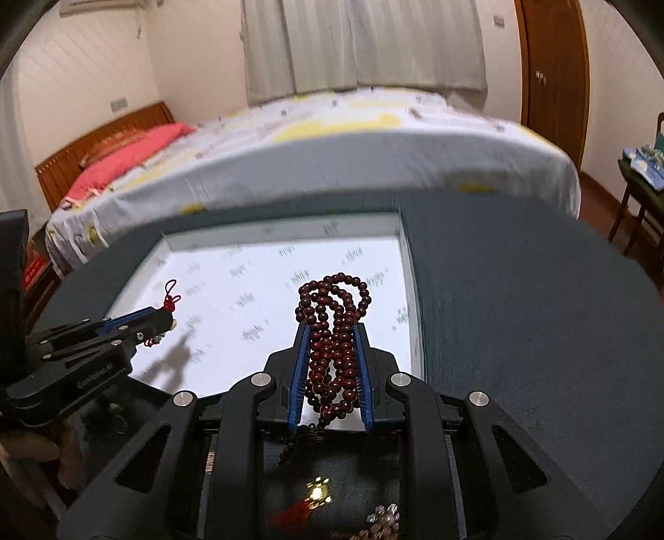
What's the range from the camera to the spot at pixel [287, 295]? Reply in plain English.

Around 0.232 meters.

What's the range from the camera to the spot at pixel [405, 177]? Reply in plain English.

Around 0.399 meters.

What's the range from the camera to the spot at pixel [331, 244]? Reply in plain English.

Around 0.277 meters.

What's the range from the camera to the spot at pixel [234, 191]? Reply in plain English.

Around 0.462 meters.

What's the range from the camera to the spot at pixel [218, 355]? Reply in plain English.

Around 0.191 meters.

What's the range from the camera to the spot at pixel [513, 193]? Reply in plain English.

Around 0.369 meters.

